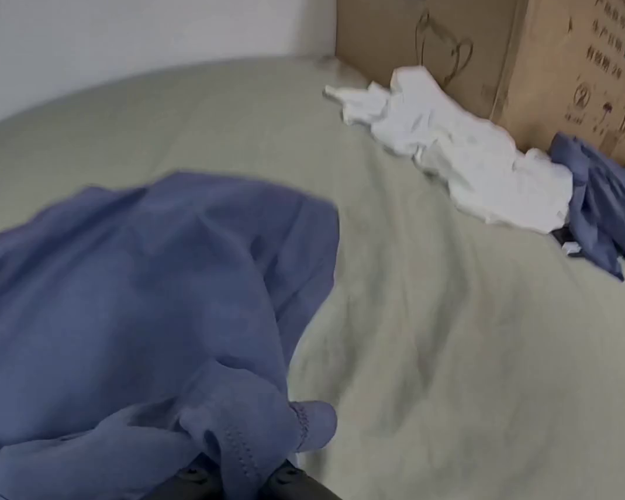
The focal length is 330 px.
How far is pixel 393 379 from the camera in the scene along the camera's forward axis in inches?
7.00

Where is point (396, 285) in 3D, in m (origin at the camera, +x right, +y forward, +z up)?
(0.059, 0.230, -0.023)

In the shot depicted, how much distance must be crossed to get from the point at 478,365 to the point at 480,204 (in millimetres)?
171

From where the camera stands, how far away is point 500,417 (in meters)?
0.166

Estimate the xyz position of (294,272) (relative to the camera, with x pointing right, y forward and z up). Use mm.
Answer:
(-10, 200, -13)

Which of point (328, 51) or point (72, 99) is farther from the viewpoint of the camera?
point (328, 51)

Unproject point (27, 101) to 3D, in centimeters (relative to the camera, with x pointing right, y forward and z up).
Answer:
(-71.2, 62.0, 45.6)

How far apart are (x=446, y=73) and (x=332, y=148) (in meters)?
0.248

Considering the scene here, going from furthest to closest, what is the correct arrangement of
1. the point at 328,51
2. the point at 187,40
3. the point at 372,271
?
the point at 328,51 → the point at 187,40 → the point at 372,271

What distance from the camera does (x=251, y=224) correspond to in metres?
0.203

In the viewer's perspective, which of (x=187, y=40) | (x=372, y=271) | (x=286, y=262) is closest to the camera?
(x=286, y=262)

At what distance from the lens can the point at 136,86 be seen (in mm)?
596

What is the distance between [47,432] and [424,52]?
64.6cm

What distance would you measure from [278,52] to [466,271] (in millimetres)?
789

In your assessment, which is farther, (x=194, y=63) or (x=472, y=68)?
(x=194, y=63)

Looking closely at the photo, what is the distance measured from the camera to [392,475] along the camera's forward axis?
138 millimetres

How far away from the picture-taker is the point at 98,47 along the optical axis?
626 mm

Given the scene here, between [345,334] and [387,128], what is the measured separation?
0.298 m

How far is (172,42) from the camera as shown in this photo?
2.282ft

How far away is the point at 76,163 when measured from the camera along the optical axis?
1.119 ft

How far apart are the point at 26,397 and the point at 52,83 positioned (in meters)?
0.884

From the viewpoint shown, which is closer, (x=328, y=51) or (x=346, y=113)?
(x=346, y=113)

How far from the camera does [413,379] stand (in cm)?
17.9
